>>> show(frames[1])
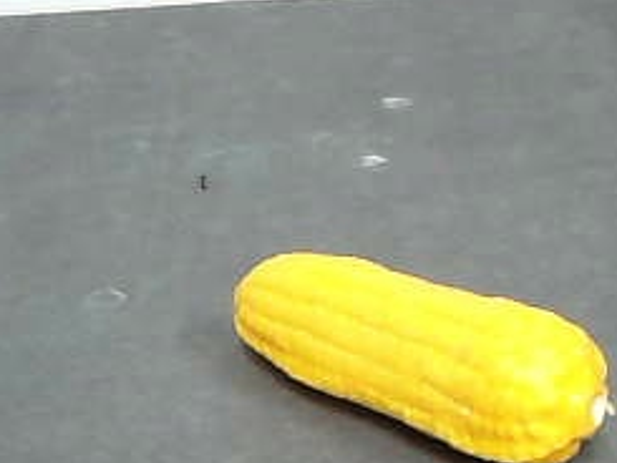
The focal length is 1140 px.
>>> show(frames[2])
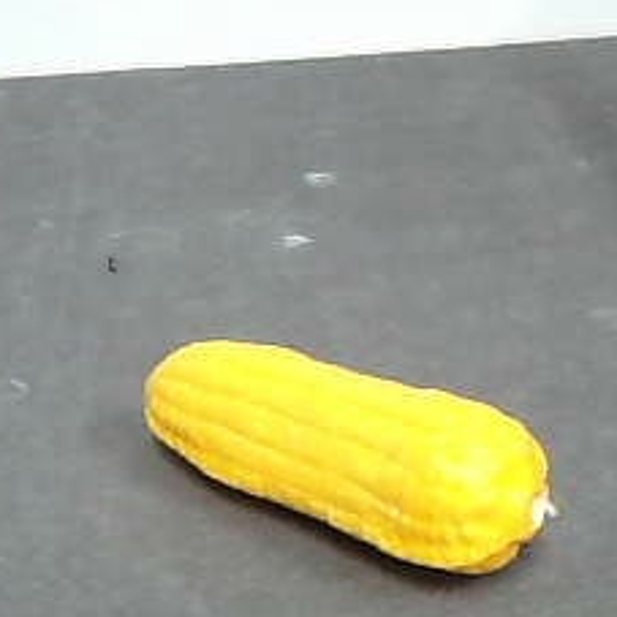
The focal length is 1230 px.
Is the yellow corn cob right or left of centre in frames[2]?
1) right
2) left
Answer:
1
